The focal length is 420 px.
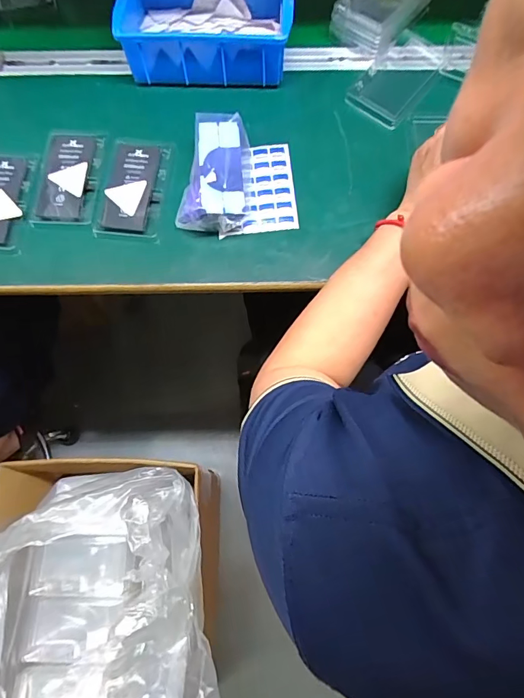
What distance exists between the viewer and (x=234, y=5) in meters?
0.532

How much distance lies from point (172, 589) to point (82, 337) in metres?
0.673

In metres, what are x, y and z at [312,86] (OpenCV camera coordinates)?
(0.062, -0.325, 0.522)

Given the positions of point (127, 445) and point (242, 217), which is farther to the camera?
point (127, 445)

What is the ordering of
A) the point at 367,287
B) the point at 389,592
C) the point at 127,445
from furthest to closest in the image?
the point at 127,445
the point at 367,287
the point at 389,592

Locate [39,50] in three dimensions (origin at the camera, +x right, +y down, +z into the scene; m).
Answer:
(-0.289, -0.387, 0.548)

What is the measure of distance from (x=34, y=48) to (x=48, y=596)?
73.1cm

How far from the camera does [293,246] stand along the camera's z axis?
46.8cm

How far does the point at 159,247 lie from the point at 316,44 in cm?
34.2

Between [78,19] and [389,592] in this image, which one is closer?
[389,592]

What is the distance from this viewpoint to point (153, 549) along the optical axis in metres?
0.432

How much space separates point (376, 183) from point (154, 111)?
11.13 inches

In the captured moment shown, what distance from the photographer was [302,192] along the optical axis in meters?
0.487

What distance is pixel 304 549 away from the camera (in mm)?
160

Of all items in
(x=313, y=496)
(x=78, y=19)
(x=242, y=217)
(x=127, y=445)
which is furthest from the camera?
(x=127, y=445)

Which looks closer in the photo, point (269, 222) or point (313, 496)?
point (313, 496)

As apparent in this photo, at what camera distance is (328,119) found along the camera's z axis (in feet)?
1.687

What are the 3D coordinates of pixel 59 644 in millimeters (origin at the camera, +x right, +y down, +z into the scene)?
(-265, 387, 553)

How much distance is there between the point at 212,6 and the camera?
0.536 meters

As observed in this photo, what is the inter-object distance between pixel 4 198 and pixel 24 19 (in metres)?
0.285

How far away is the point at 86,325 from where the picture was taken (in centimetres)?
94.4

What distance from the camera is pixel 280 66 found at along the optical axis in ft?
1.632

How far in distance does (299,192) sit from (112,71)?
300 mm
